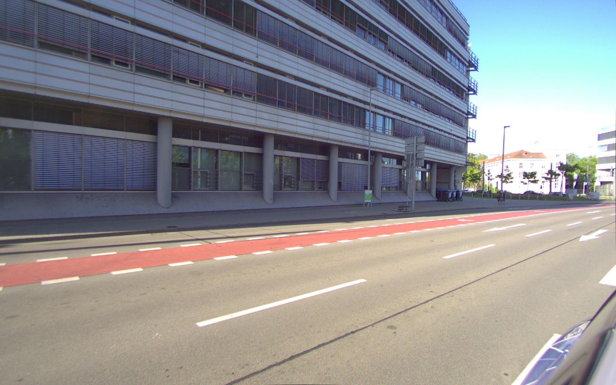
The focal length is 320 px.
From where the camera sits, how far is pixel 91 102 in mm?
11863

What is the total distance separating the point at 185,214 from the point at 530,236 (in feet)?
44.7

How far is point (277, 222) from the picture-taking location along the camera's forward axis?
1440cm

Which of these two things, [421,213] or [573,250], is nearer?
[573,250]

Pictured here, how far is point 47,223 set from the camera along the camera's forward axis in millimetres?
11234

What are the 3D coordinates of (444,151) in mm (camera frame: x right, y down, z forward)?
(15692, -4048, 35577)

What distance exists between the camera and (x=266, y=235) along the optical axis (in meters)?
10.4

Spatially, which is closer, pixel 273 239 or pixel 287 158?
pixel 273 239

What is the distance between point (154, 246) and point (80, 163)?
22.9ft

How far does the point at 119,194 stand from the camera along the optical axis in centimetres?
1337

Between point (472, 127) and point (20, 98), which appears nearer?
point (20, 98)

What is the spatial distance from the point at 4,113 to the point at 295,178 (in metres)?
14.1

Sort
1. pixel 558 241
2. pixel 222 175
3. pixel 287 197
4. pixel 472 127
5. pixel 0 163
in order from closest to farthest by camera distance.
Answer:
pixel 558 241 < pixel 0 163 < pixel 222 175 < pixel 287 197 < pixel 472 127

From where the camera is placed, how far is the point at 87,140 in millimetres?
12681

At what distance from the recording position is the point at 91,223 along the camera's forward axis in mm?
11546

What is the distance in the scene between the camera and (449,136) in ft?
121

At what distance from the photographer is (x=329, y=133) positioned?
21.3 metres

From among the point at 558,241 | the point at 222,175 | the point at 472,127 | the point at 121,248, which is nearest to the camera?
the point at 121,248

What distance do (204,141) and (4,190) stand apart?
7.75 meters

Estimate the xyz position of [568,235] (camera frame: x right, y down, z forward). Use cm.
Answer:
(893, 153, 1073)

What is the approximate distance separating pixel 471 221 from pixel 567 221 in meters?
4.76

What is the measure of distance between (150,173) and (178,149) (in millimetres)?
1869

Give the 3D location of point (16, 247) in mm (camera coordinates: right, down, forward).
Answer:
(-7276, 1425, 8073)
